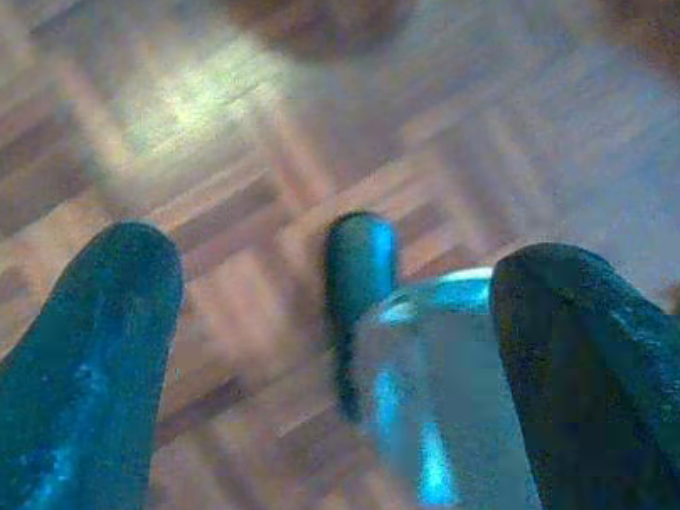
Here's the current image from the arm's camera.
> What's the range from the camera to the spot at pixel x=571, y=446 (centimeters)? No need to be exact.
Close to 8 cm.
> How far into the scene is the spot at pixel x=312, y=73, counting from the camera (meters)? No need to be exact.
I'd estimate 0.64 m.
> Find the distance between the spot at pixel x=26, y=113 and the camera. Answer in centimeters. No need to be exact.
Roughly 62 cm.
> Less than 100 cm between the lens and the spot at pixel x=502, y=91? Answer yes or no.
yes
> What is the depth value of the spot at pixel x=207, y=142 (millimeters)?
Approximately 640 mm.
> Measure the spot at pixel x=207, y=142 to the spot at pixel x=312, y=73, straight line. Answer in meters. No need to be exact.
Looks like 0.12 m.
